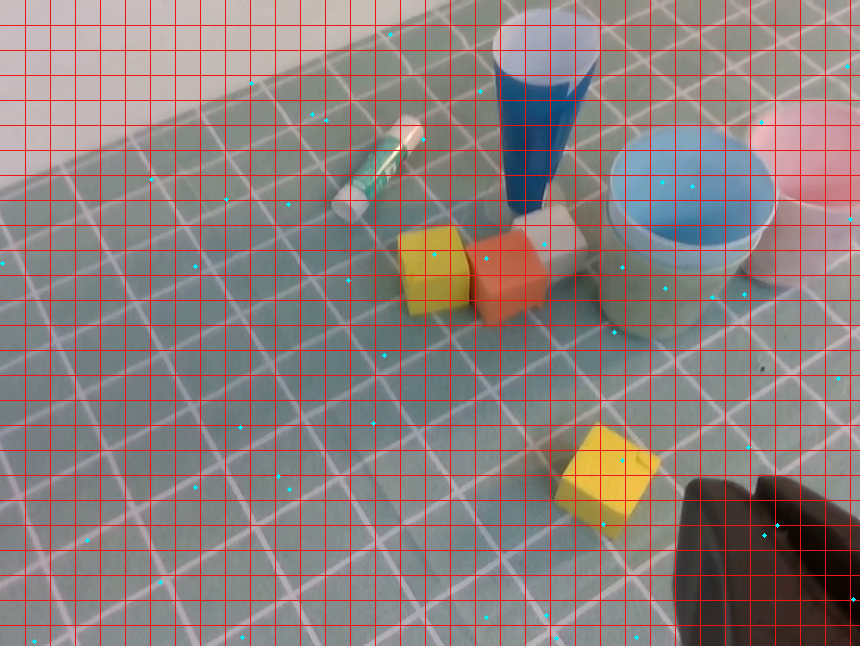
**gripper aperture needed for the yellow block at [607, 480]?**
35 millimetres

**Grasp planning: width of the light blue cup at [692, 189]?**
75 millimetres

